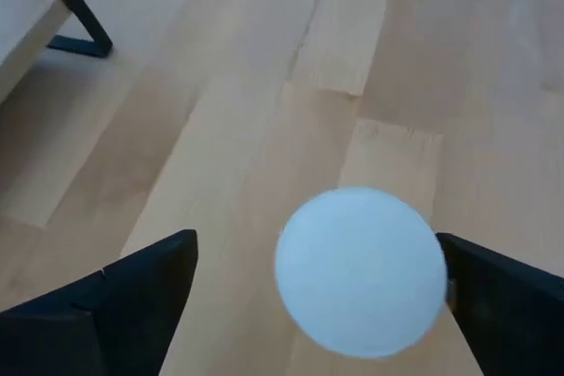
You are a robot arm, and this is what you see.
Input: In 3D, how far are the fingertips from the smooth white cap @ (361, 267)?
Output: 2.4 centimetres
